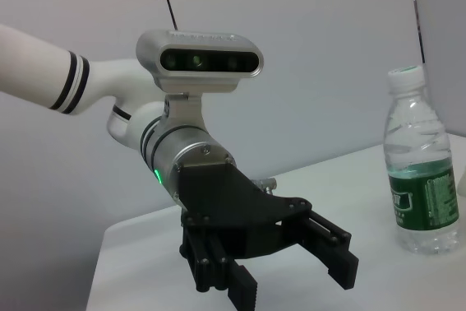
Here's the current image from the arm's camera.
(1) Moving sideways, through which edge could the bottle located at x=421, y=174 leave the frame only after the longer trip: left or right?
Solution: left
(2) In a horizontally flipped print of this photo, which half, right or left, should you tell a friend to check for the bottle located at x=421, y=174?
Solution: left
